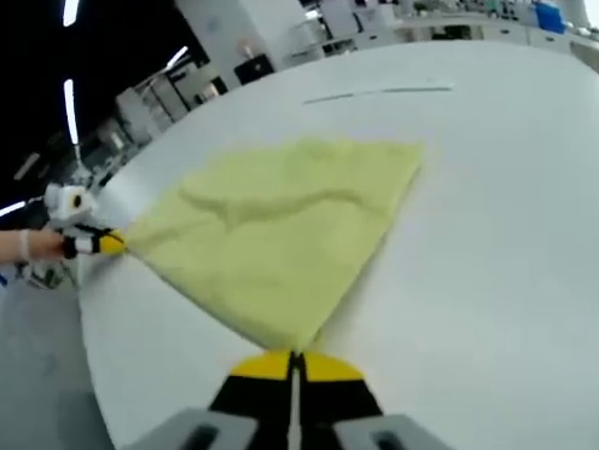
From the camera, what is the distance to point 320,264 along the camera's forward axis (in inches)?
6.20

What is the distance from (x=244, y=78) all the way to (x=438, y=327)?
9.773 feet

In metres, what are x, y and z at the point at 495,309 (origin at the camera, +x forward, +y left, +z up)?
(0.097, -0.101, -0.042)

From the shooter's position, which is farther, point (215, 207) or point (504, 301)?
point (215, 207)

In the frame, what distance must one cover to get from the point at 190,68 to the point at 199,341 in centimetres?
626.7

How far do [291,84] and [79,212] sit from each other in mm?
684

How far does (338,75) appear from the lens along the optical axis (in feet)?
1.883

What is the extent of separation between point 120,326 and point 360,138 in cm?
34.3

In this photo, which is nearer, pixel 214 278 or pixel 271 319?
pixel 271 319

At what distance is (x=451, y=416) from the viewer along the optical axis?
72 mm

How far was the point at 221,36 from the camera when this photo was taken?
2333 mm

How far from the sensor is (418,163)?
0.197 metres

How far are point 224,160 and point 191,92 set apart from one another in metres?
6.141

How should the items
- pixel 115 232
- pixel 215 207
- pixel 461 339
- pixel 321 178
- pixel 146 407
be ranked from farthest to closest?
pixel 115 232 > pixel 215 207 > pixel 321 178 > pixel 146 407 > pixel 461 339

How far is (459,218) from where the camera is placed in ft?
0.479

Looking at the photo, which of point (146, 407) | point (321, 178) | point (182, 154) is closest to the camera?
point (146, 407)

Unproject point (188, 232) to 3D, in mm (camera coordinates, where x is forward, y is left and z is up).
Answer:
(259, 120, -8)

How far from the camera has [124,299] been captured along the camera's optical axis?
0.791ft

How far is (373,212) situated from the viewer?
0.170 metres

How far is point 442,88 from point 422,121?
13.0 centimetres

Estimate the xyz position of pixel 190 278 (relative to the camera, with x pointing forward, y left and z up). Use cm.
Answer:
(20.6, 9.6, -4.7)

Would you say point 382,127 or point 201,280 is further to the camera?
point 382,127

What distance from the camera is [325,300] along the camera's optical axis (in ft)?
0.451
